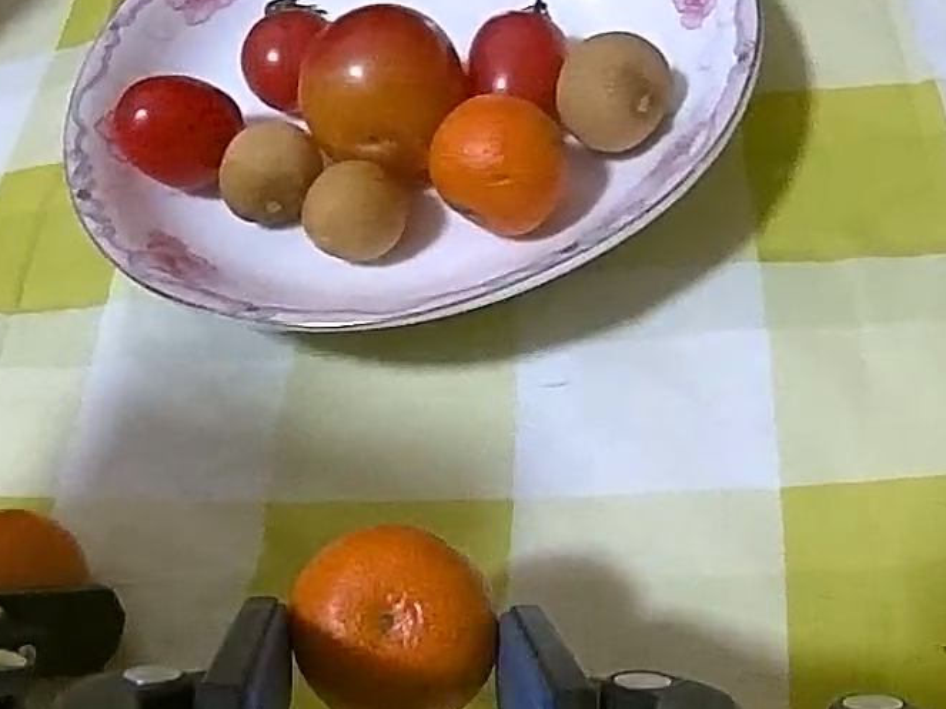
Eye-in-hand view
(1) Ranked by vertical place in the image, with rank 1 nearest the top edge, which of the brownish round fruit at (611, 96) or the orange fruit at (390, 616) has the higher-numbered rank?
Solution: the orange fruit
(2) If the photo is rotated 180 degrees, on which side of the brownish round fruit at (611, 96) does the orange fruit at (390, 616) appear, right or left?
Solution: right
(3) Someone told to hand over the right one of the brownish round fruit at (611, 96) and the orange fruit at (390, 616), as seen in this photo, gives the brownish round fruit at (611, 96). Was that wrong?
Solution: no
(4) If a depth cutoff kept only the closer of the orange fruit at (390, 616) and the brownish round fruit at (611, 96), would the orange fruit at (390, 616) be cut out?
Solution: no
